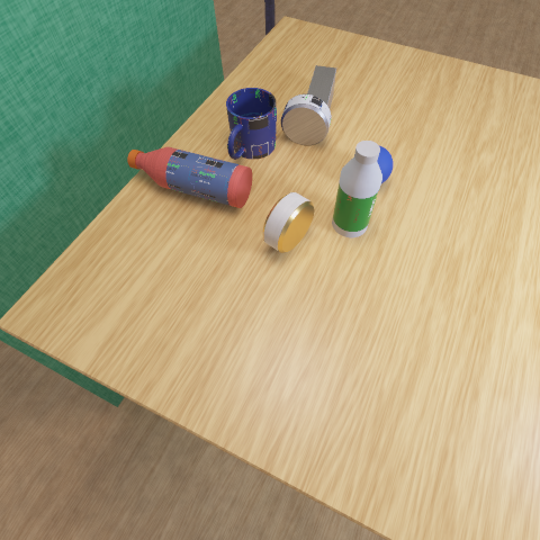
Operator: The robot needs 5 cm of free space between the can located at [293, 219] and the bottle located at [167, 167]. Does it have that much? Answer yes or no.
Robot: Yes
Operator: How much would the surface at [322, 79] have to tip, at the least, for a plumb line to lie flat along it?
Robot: About 90 degrees
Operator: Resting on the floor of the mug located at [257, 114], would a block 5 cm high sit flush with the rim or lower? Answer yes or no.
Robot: Yes
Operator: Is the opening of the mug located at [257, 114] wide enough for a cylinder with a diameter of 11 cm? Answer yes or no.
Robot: No
